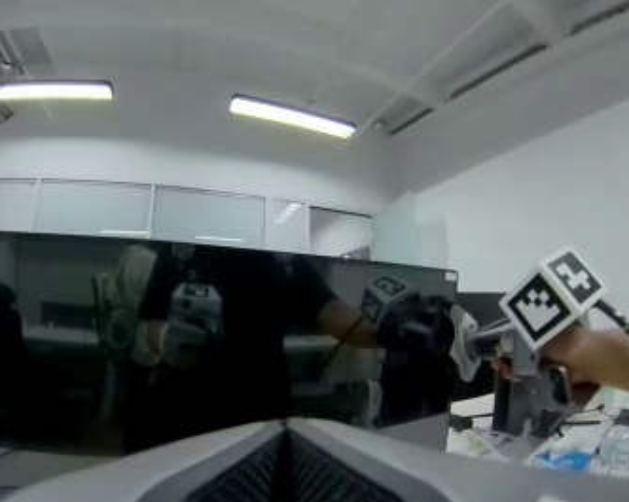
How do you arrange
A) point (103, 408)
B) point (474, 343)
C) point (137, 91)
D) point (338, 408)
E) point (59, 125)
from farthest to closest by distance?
point (137, 91)
point (59, 125)
point (474, 343)
point (338, 408)
point (103, 408)

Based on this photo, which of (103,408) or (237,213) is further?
(237,213)

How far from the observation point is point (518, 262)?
87.53 inches

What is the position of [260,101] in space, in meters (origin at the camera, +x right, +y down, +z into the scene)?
(-0.424, -1.266, 2.252)

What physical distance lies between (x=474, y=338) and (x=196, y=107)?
11.070 feet

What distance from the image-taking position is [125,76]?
8.306 feet

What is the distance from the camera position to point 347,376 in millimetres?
301

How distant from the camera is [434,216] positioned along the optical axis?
3.107 m

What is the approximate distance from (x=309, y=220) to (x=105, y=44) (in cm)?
286.5

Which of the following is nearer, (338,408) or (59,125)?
(338,408)

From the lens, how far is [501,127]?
8.197ft

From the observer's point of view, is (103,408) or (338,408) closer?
(103,408)

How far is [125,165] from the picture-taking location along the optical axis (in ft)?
7.967

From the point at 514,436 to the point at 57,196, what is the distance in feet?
11.578

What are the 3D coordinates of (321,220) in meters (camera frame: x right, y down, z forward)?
(0.080, -0.352, 3.315)

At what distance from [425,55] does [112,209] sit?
11.319 feet

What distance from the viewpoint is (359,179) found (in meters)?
3.628

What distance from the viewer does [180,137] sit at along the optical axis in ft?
8.931

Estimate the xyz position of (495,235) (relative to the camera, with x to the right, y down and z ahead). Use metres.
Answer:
(1.647, -0.164, 2.439)

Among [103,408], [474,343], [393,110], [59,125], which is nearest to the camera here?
[103,408]

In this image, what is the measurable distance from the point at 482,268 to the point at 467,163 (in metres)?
1.098

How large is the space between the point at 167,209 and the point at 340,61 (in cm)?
217.1

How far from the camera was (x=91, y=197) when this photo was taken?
2.235 meters
